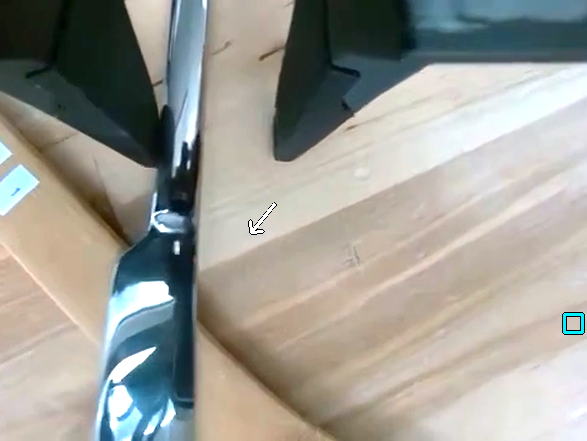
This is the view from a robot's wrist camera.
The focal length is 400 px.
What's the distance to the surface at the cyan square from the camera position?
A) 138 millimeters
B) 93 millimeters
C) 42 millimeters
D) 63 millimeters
B
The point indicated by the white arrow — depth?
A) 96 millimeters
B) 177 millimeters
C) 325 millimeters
A
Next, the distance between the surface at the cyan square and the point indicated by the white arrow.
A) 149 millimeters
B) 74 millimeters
B
